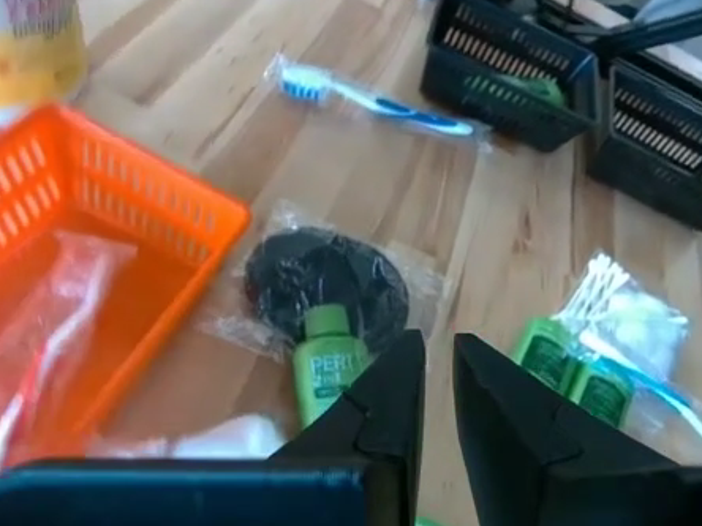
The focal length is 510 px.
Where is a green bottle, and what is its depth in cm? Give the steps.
Pixel: (549, 343)
Edge pixels: (522, 338), (579, 368)
Apparent span = sqrt((579 - 522)^2 + (368 - 338)^2) = 64 px
Actual span ≈ 3.9 cm
Distance = focal length * actual span / apparent span = 510 * 3.9 / 64 = 31.1 cm
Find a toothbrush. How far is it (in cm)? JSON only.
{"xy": [310, 82], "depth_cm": 37.7}
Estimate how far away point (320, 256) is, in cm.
30.0
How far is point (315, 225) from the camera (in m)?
0.327
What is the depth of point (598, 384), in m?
0.308
